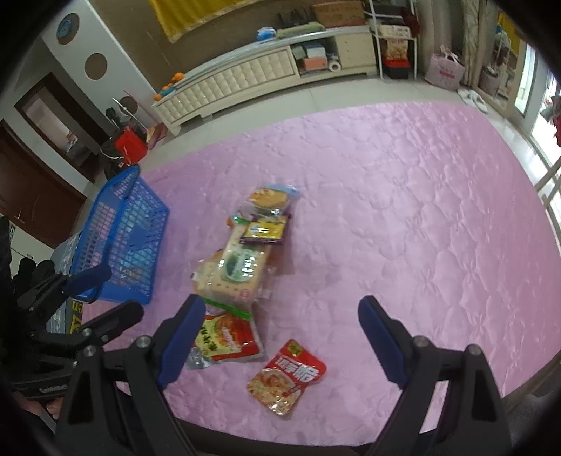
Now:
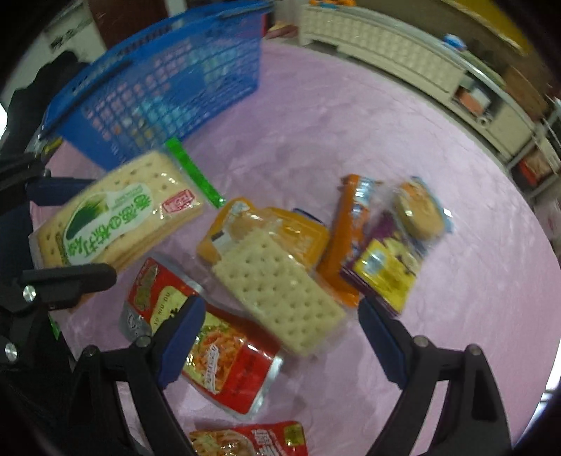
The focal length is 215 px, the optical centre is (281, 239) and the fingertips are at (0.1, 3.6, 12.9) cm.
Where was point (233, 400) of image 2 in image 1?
[248, 348]
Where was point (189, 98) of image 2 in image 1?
[143, 242]
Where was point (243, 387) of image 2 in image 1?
[248, 338]
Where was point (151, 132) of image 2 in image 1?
[139, 269]
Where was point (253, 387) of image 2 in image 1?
[251, 335]
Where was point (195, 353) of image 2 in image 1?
[219, 337]
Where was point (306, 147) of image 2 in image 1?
[209, 221]
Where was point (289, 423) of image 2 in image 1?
[287, 343]
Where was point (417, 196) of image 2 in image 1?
[259, 195]
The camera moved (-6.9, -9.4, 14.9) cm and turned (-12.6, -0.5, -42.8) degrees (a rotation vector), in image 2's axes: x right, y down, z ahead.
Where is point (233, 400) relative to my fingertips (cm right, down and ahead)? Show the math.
Match in image 1: (248, 348)
Lens distortion: too large to triangulate
Depth ~ 12.0 cm
Right of the camera ~ -3.4 cm
Down from the camera ~ 11.5 cm
From the fingertips = (right, down, depth) - fingertips = (-3.4, 11.5, 12.0) - (0.1, 3.6, 12.9) = (-3.5, 7.9, -0.9) cm
Between the fingers? no
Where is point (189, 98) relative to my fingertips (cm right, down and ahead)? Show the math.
Match in image 1: (143, 242)
Lens distortion: too large to triangulate
Depth ~ 17.1 cm
Right of the camera ~ -9.5 cm
Down from the camera ~ -14.6 cm
From the fingertips = (right, down, depth) - fingertips = (-9.5, -14.6, 17.1) - (0.1, 3.6, 12.9) = (-9.6, -18.2, 4.2) cm
Between the fingers? no
